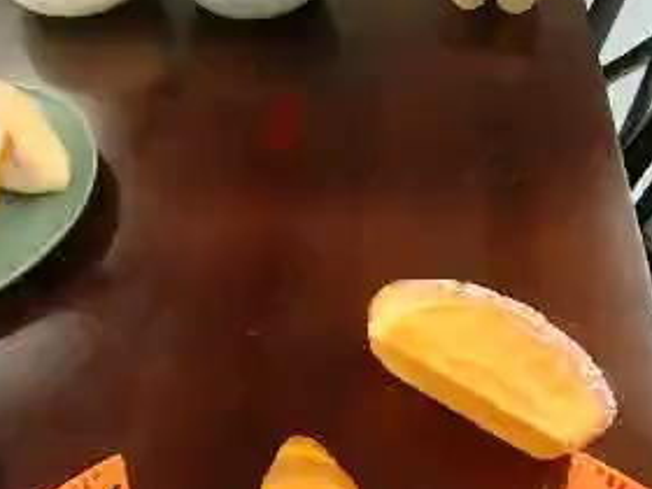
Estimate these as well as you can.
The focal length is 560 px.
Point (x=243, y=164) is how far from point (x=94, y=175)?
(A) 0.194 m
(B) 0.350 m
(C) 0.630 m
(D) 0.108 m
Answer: (D) 0.108 m
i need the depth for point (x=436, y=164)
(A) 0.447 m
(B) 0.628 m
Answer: (A) 0.447 m
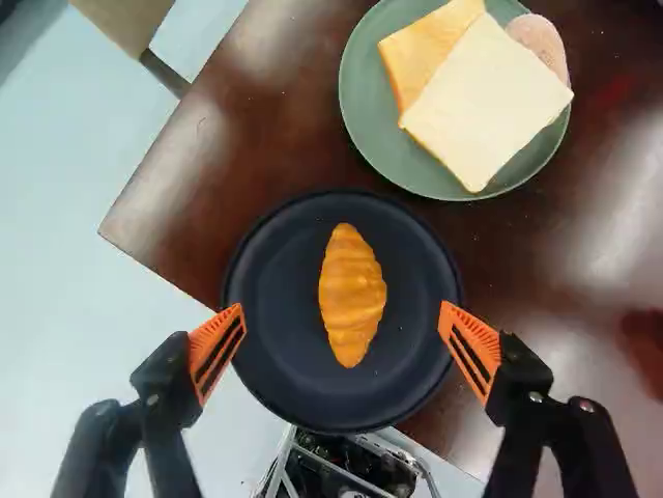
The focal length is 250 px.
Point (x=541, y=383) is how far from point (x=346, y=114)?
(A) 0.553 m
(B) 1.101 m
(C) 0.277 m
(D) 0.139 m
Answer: (C) 0.277 m
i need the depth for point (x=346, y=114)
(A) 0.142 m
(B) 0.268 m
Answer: (B) 0.268 m
